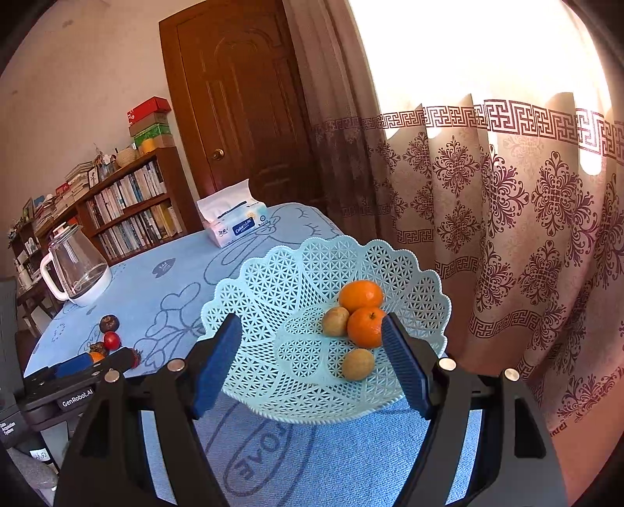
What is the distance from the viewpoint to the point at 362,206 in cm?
106.8

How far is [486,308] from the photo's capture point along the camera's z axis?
1.186 ft

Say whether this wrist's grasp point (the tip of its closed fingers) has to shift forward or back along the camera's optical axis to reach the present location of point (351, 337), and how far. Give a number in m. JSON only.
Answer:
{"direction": "forward", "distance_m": 0.070}

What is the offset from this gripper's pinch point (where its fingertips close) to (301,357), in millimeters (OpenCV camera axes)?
(-8, 58, 79)

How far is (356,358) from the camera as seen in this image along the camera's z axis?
17.5cm

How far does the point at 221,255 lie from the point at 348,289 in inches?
11.15

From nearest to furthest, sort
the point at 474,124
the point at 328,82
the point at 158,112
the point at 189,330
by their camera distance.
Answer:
the point at 189,330
the point at 474,124
the point at 328,82
the point at 158,112

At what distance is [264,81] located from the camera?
1.12 m

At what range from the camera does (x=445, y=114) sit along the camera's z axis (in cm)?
39.2

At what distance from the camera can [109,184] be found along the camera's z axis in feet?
3.53

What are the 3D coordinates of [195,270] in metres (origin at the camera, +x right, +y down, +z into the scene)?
(-0.208, 0.028, 0.402)

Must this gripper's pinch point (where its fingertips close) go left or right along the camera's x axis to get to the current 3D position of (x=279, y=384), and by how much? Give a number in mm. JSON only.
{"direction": "left", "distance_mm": 26}

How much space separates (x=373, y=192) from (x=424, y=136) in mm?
445

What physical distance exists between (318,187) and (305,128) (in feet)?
1.25

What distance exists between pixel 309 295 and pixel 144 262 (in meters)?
0.48

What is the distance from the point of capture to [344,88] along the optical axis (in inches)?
32.37

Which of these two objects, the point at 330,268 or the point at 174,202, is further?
the point at 174,202

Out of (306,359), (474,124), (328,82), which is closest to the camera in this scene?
(306,359)

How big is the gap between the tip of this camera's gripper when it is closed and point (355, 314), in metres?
0.09

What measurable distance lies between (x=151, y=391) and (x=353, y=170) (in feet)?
3.48

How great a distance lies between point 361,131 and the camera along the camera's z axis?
909 millimetres

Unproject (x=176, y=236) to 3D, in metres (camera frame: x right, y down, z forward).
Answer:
(-0.793, -0.116, 1.273)

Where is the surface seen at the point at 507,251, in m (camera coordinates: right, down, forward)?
(0.323, -0.007, 0.292)

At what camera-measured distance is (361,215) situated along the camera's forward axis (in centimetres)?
109.9

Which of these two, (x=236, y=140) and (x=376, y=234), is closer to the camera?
(x=376, y=234)

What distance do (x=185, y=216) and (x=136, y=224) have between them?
1.267 feet
